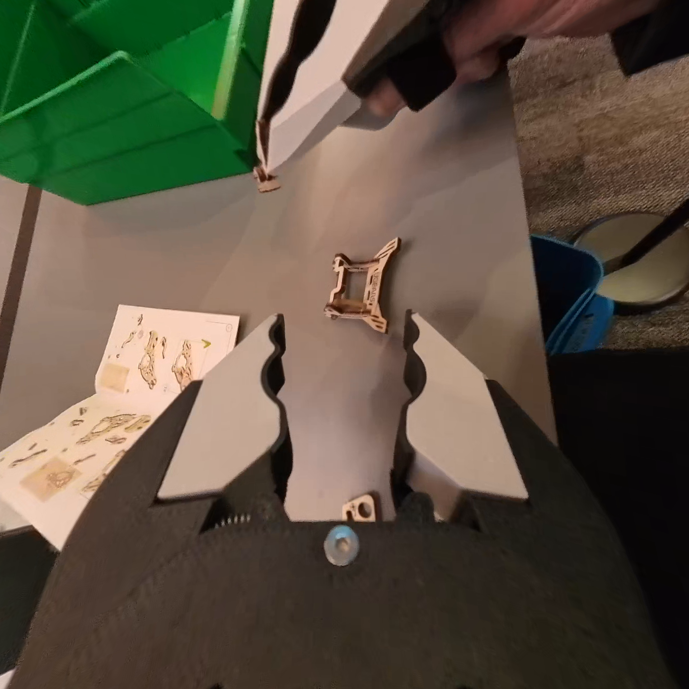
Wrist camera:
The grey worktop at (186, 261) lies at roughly 25.9 cm from the camera.
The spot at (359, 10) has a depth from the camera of 10.1 cm.
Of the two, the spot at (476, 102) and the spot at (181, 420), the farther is the spot at (476, 102).
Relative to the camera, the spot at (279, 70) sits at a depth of 13.1 cm.
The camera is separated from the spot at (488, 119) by 17.1 cm.
